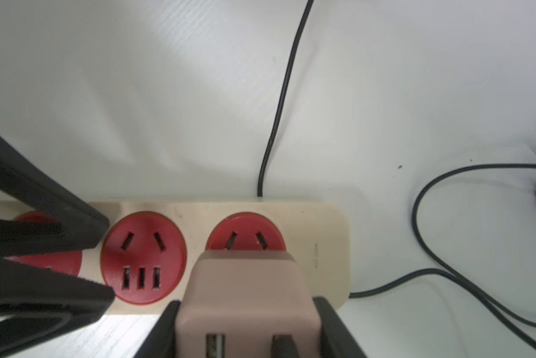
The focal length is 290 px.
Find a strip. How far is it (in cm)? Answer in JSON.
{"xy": [323, 248], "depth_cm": 13.5}
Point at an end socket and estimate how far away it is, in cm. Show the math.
Location: (244, 232)
Edges: (212, 230), (280, 231)
Size in pixels = √((280 - 212)² + (231 - 230)²) = 68 px
Actual size ≈ 3.0 cm
Depth = focal length × actual size / size in pixels = 290 × 3.0 / 68 = 12.8 cm
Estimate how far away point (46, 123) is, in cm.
15.6
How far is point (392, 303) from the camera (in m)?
0.17
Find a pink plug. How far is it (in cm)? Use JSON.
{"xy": [242, 301], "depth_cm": 7.8}
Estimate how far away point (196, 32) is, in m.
0.17
